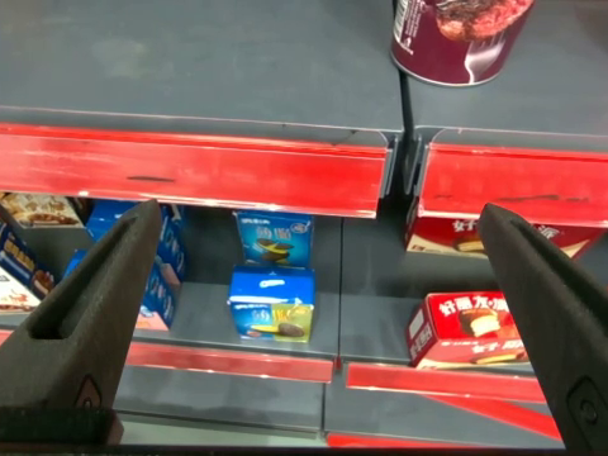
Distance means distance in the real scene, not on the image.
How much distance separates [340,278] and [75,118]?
0.46 meters

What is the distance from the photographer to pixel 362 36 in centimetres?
25.9

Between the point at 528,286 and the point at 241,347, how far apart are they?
0.51m

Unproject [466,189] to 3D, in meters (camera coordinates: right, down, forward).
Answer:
(0.087, -0.021, 0.223)

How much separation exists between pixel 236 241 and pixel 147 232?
545mm

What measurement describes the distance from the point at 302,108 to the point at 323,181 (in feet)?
0.14

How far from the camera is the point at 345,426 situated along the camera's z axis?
2.521 ft

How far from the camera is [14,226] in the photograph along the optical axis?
67.1cm

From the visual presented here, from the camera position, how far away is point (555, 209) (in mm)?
226

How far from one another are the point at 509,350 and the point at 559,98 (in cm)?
37.0

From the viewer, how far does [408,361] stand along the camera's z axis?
0.56m

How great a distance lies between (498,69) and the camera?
23.0 centimetres

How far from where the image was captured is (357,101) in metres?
0.23

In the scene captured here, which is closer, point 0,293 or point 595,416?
point 595,416

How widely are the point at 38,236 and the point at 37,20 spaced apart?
0.50 m

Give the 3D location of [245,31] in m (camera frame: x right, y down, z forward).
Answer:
(-0.038, -0.126, 0.262)

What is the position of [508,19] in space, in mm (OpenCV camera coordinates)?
(100, -102, 203)

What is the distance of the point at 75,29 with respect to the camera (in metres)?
0.26

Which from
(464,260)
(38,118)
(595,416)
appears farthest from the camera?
(464,260)

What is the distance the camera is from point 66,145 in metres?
0.22

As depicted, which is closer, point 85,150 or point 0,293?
point 85,150

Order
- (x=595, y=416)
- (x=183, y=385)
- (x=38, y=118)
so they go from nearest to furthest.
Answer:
1. (x=595, y=416)
2. (x=38, y=118)
3. (x=183, y=385)

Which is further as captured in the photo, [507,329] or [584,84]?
[507,329]
